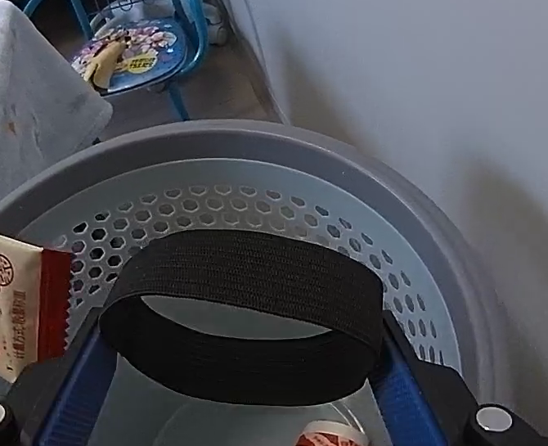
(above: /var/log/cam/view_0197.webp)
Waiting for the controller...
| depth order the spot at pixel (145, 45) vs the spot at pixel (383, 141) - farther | the spot at pixel (145, 45) |
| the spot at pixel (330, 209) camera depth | 24.8 cm |
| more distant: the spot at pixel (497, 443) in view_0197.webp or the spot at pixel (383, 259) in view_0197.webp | the spot at pixel (383, 259) in view_0197.webp |
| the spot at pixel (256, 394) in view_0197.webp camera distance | 12.6 cm |
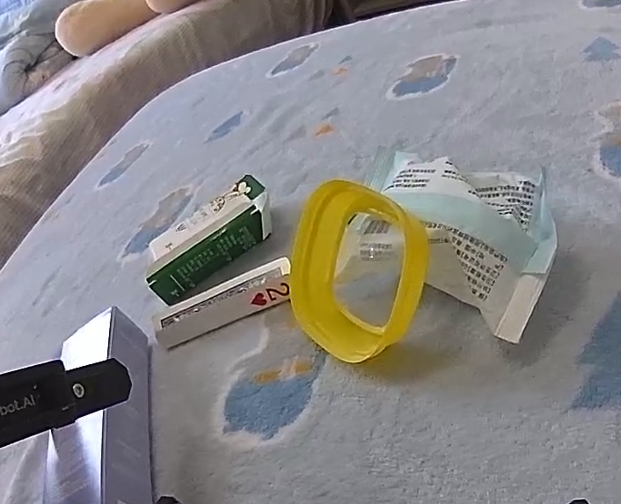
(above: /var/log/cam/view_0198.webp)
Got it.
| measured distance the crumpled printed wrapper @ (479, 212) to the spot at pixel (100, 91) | 84.5 cm |
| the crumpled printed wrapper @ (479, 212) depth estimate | 20.2 cm |
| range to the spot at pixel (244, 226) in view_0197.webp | 29.1 cm |
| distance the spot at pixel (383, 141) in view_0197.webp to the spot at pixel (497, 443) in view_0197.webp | 37.6 cm |
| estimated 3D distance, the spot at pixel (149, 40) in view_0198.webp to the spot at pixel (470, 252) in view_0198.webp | 99.9 cm |
